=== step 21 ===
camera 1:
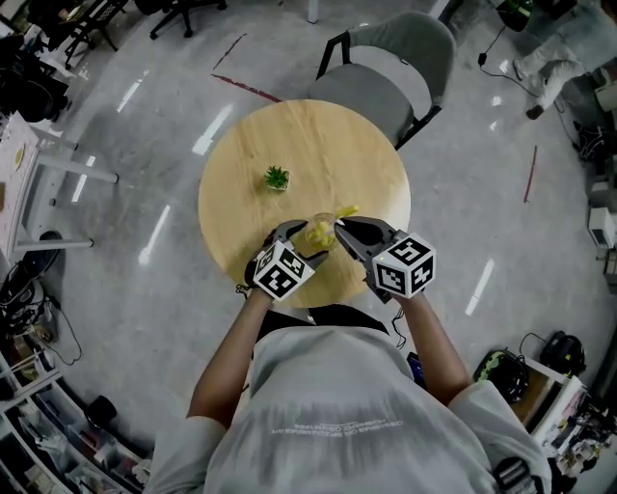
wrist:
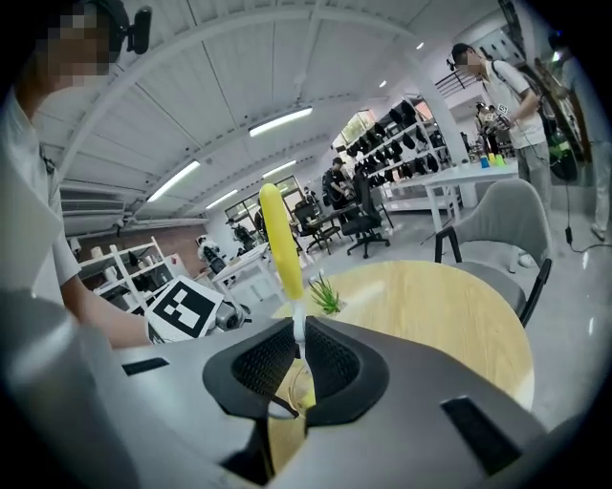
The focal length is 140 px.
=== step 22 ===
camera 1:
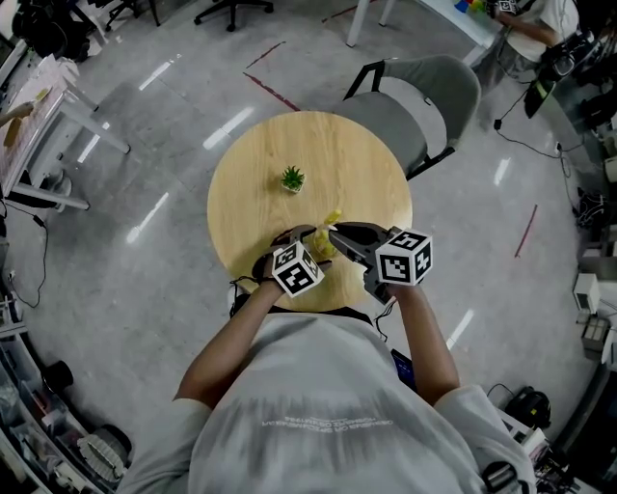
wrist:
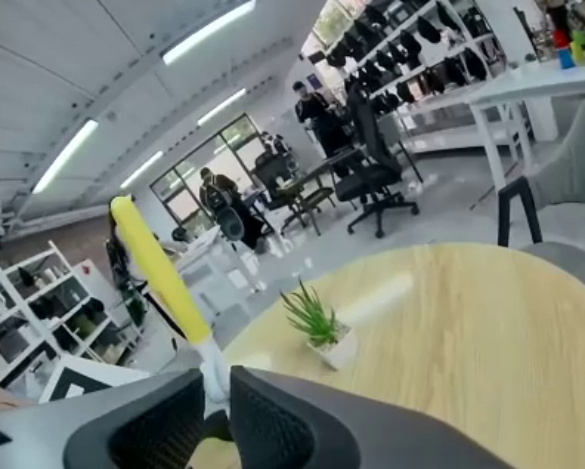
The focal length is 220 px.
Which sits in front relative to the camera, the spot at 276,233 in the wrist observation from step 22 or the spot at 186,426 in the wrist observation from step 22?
Going with the spot at 186,426 in the wrist observation from step 22.
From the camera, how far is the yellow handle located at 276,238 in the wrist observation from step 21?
Close to 10 cm.
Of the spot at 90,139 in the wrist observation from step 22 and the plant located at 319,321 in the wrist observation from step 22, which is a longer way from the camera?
The spot at 90,139 in the wrist observation from step 22 is further.
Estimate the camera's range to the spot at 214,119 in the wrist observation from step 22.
Approximately 429 cm.
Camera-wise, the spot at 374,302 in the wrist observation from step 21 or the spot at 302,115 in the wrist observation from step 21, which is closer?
The spot at 374,302 in the wrist observation from step 21 is closer.
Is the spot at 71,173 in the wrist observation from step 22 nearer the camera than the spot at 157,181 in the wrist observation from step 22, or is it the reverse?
The spot at 71,173 in the wrist observation from step 22, it seems.
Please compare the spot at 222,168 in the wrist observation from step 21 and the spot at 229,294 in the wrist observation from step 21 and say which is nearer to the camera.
The spot at 229,294 in the wrist observation from step 21.
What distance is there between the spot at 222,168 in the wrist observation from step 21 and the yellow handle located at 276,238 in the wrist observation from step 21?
Roughly 423 cm.
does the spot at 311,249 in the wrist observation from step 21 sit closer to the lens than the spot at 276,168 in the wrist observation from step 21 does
Yes
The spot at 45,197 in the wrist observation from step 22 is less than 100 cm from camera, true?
No
